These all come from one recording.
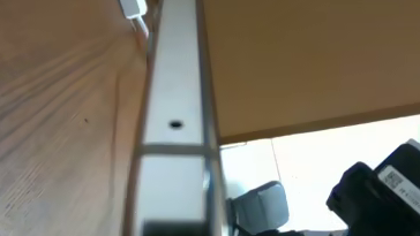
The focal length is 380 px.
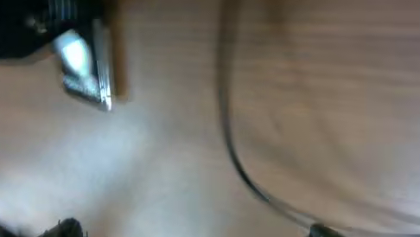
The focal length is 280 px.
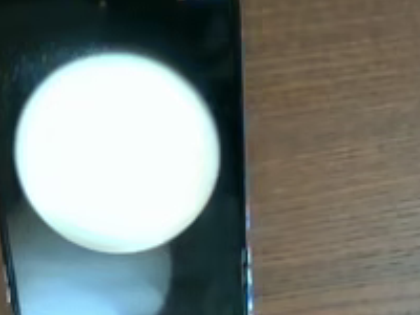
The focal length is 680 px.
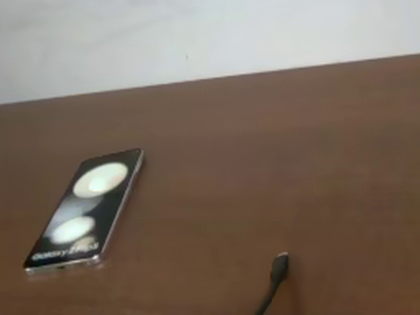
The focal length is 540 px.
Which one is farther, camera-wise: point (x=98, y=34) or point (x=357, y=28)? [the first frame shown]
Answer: Point (x=357, y=28) is farther.
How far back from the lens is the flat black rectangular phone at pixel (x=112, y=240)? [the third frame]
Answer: Its depth is about 0.197 meters.
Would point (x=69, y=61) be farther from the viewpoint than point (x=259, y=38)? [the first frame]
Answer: no
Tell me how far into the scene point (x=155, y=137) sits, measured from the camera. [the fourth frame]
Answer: 0.612 meters.
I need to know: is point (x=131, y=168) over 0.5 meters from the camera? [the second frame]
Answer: no
